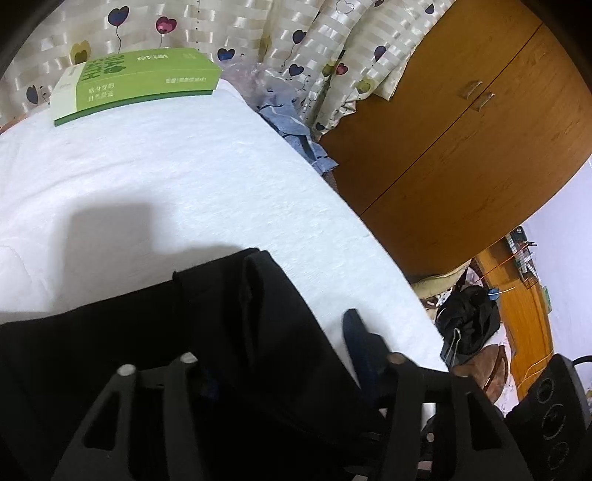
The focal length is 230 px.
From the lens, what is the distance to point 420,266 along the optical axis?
30.82 inches

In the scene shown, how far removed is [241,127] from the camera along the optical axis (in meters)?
0.241

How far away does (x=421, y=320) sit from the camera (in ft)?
0.716

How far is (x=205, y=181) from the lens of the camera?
178mm

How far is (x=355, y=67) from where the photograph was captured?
1.659 feet

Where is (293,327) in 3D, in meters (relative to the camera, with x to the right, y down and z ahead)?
(0.001, 0.044, 0.134)

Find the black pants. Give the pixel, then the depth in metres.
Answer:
(229, 326), 0.120 metres

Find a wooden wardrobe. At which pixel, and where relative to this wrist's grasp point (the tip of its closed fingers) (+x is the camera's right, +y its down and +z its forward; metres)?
[462,147], offset (0.537, -0.374, 0.381)

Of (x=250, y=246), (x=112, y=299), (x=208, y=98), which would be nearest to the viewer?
(x=112, y=299)

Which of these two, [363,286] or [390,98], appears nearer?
[363,286]

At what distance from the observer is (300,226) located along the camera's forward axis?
0.659 ft

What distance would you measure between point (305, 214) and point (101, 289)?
17.9cm

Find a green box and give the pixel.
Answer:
(136, 81)

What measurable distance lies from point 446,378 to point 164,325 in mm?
136

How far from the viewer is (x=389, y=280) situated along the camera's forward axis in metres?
0.220

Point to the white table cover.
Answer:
[177, 173]

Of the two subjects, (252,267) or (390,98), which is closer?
(252,267)

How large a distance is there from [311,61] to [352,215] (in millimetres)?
563

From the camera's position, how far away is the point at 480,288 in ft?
2.345

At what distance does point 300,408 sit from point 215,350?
54mm

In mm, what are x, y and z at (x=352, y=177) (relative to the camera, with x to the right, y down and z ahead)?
(240, -310, 849)
